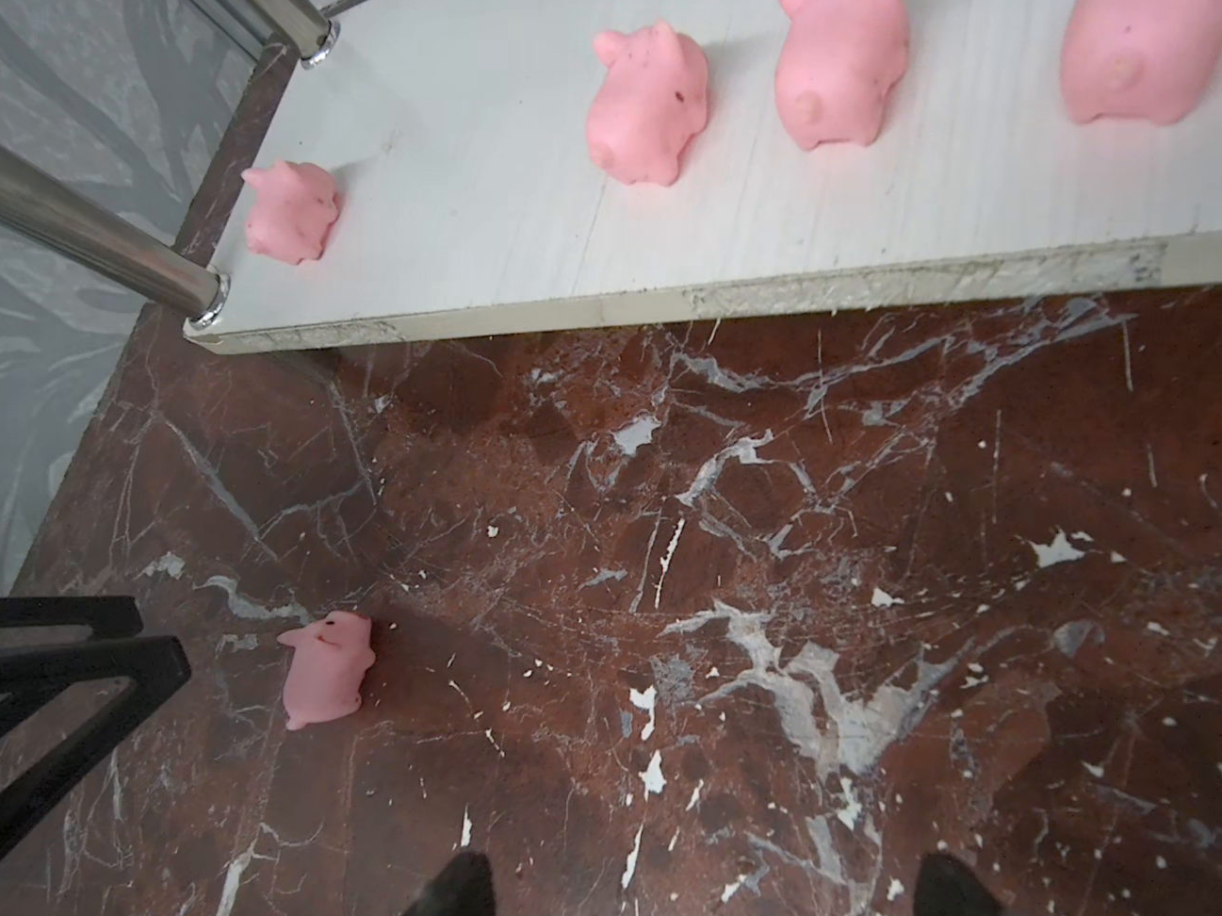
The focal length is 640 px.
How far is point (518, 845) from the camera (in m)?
0.231
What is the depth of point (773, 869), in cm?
19.1
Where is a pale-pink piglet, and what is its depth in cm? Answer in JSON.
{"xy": [333, 653], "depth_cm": 27.3}
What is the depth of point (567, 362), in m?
0.295
